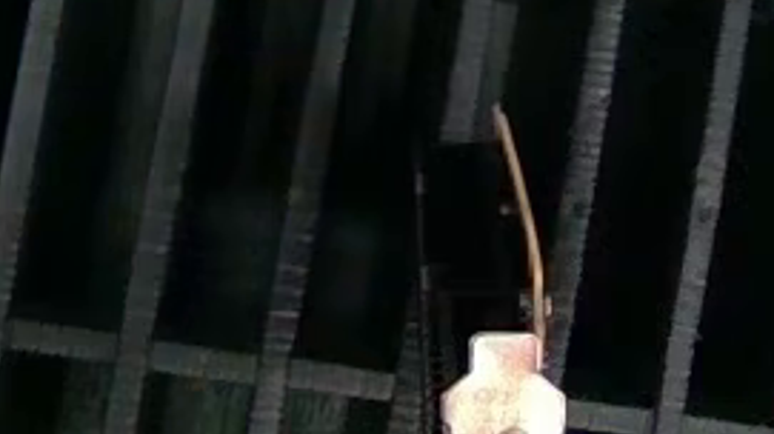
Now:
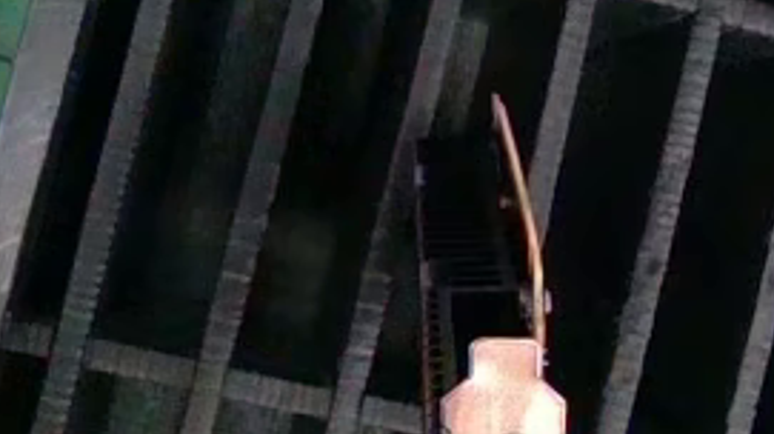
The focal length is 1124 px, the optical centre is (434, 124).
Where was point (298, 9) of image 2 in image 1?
out of view
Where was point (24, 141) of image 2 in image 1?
out of view
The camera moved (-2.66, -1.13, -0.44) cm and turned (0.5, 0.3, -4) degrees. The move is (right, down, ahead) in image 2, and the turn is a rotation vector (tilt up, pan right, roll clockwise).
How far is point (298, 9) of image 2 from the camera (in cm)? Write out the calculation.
In image 1: out of view, so can't triangulate
Estimated depth ~ 31.4 cm
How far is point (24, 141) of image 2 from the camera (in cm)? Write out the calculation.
In image 1: out of view, so can't triangulate
Estimated depth ~ 28.5 cm
